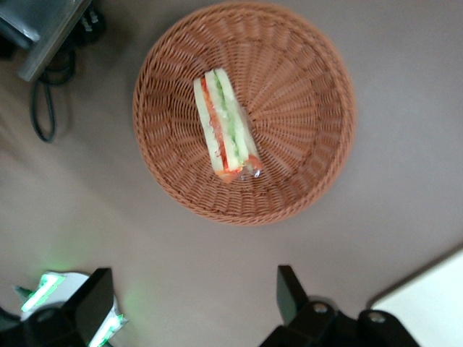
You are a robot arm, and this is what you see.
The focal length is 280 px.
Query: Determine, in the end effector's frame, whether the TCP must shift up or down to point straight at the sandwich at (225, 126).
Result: It's up in the gripper's frame.
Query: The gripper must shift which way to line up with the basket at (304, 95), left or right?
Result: The answer is right.
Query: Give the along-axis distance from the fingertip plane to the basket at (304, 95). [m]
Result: Roughly 0.255 meters.
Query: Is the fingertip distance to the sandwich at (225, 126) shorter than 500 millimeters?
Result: Yes
